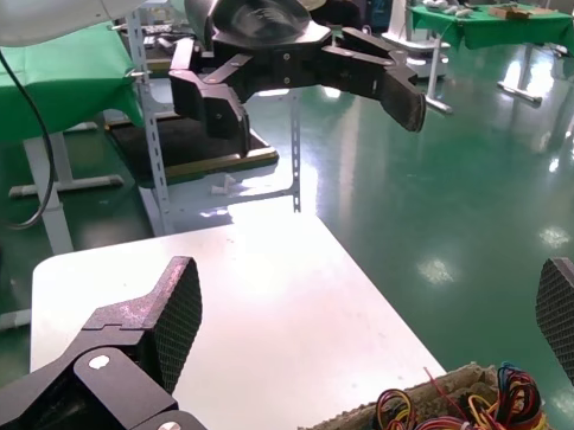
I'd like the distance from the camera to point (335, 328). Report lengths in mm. about 752 millimetres
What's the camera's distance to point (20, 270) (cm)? about 185.3 centimetres
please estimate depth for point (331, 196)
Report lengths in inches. about 85.4 inches
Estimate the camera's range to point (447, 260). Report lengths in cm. about 173.2 centimetres
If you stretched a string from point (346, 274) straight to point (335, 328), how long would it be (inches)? about 5.2 inches
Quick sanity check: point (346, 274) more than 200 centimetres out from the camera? no
